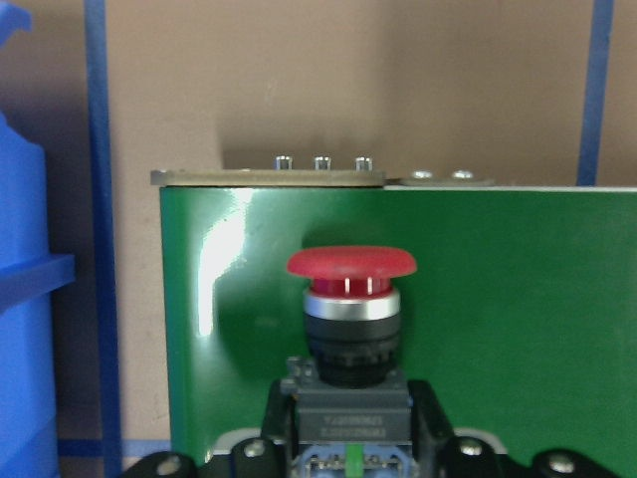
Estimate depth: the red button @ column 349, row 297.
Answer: I'd say 0.130 m.
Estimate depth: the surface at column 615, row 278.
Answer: I'd say 0.166 m.
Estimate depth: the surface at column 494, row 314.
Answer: I'd say 0.166 m.
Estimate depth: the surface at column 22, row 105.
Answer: I'd say 0.218 m.
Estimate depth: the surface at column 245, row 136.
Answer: I'd say 0.222 m.
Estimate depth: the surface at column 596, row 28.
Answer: I'd say 0.220 m.
